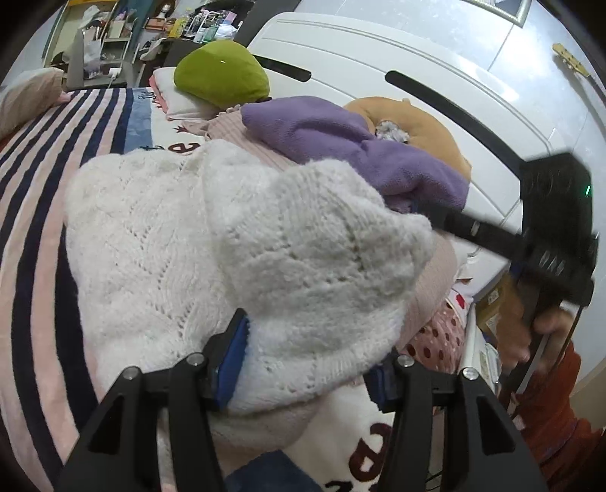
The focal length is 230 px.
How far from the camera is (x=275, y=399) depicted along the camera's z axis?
0.083 metres

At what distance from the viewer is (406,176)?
1.174 ft

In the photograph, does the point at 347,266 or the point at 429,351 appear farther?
the point at 429,351

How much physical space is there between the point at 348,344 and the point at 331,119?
43.9 cm

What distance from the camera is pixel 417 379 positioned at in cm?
6.7

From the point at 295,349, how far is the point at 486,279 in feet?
2.097

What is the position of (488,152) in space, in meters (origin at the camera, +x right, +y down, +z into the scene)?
(0.489, -0.270, 0.416)

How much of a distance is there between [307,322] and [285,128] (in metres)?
0.391

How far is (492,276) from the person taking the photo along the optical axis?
470 mm

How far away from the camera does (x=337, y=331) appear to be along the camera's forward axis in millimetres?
87

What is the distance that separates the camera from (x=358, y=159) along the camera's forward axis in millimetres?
392

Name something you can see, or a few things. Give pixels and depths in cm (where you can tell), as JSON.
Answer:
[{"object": "cream knitted sweater", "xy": [235, 242]}, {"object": "orange cushion", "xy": [413, 121], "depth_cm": 46.2}, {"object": "white headboard", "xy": [379, 53]}, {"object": "green cushion", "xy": [222, 72], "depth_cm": 47.7}, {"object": "striped bed cover", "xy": [34, 182]}, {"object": "purple garment", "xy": [352, 148], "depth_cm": 40.2}]

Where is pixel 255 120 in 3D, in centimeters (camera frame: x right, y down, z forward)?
(-8.9, -26.1, 39.0)

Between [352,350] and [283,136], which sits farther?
[283,136]

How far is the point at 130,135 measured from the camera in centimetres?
38.5

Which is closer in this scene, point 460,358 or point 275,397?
point 275,397

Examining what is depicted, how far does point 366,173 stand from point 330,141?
0.091 m

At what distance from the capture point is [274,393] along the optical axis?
84mm
